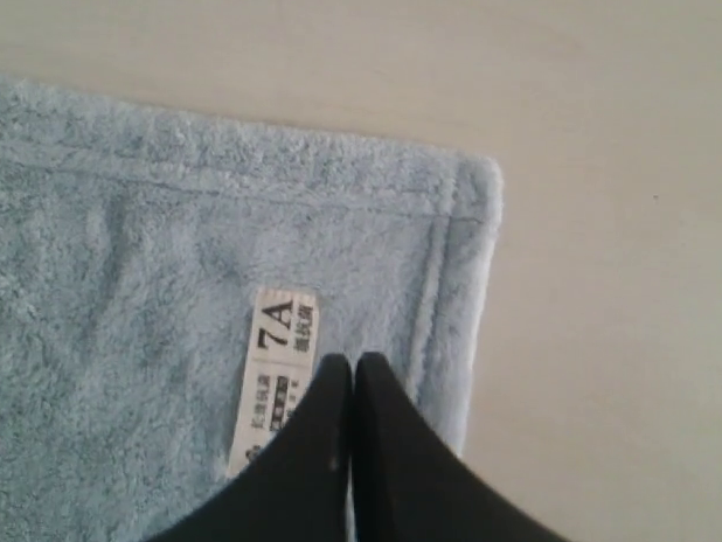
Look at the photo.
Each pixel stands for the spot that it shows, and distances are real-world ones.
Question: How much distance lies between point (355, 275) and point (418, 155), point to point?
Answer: 44 mm.

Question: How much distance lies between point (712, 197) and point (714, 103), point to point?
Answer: 34 mm.

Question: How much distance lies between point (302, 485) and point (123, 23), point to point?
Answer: 164 mm.

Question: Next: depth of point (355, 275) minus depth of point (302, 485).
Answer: 112 mm.

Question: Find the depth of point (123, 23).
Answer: 179 mm.

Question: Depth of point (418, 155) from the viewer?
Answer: 187 mm.

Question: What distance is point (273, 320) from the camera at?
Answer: 182 mm.

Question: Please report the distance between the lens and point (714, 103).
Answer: 206 mm.

